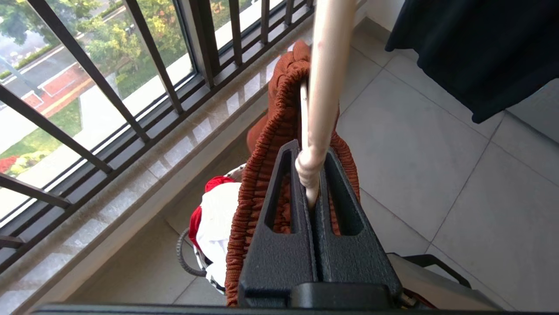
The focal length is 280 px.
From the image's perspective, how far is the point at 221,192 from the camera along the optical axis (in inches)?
28.66

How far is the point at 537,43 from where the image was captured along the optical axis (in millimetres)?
566

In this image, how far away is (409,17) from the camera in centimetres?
70.1

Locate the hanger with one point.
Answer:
[326, 78]
